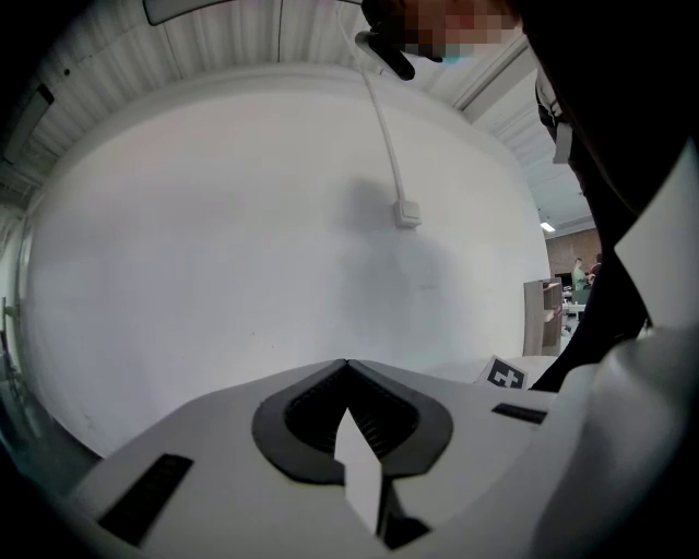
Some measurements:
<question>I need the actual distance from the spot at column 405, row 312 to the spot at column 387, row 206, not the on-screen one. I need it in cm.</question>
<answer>37.2 cm.</answer>
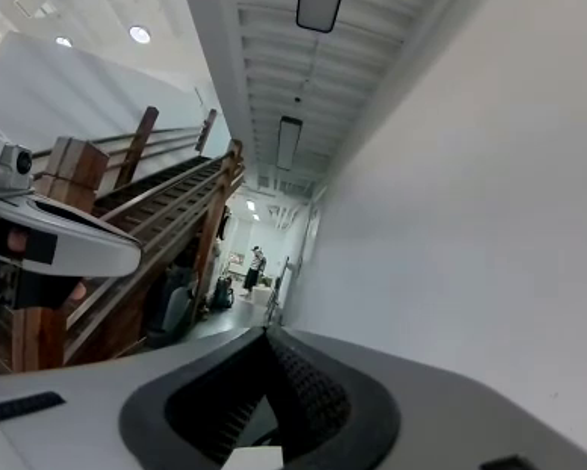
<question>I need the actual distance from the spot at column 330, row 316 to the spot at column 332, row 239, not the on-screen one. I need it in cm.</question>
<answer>76.6 cm.</answer>
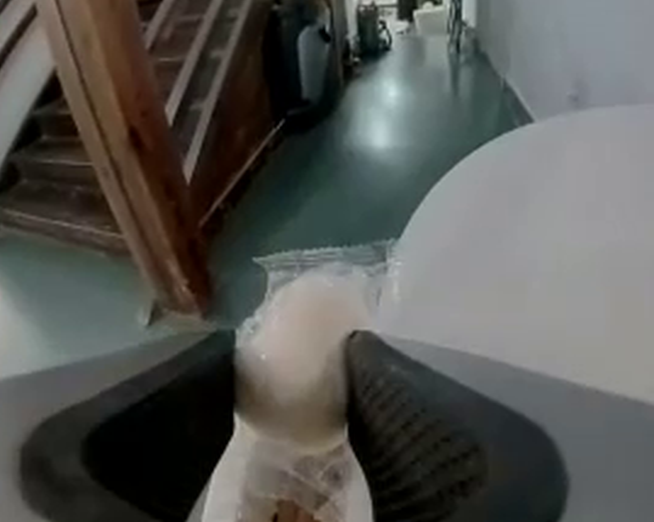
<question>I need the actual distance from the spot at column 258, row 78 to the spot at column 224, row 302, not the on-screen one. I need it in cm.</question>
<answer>119.2 cm.</answer>
